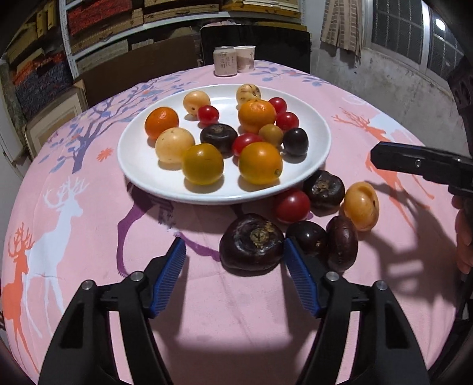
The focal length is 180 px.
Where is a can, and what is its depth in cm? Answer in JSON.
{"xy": [225, 66], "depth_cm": 41.2}
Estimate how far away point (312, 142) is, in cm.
19.3
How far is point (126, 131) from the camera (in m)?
0.194
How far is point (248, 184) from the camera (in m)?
0.167
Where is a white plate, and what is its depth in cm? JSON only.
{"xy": [137, 157], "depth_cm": 18.6}
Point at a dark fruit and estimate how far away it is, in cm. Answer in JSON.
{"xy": [252, 243], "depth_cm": 11.7}
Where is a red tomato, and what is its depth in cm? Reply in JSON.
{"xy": [293, 203], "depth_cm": 13.4}
